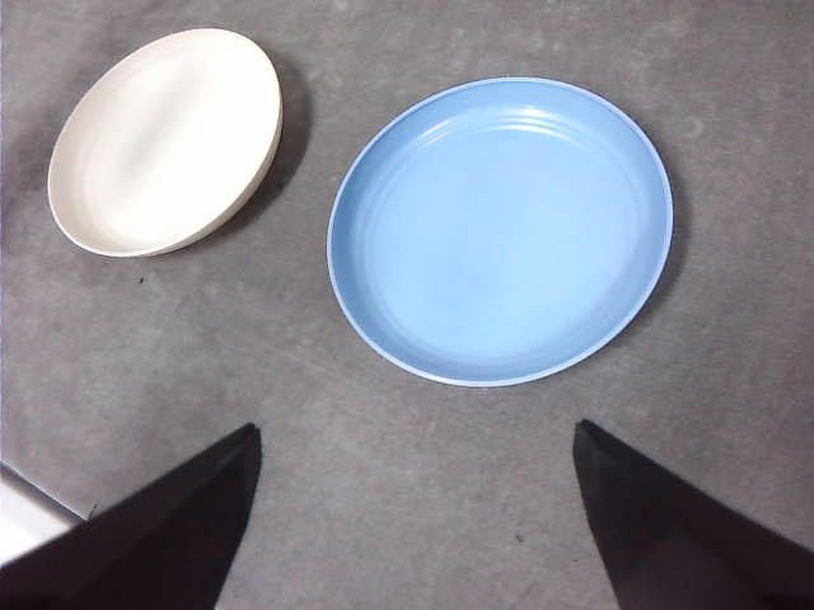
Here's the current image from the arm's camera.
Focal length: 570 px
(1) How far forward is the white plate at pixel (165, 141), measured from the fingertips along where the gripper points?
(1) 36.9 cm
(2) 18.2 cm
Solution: 1
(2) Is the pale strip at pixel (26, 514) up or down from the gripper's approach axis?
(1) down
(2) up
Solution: 1
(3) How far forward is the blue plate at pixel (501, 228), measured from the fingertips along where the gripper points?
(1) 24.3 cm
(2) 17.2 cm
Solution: 1
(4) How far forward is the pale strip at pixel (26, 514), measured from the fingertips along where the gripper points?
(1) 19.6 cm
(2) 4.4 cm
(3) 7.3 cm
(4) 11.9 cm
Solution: 1
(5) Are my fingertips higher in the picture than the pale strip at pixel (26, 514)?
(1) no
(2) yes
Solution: 2
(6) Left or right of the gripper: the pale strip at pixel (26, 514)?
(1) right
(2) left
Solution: 2
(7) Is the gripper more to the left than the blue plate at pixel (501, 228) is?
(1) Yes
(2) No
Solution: 1
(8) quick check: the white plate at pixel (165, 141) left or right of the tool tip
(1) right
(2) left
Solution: 2
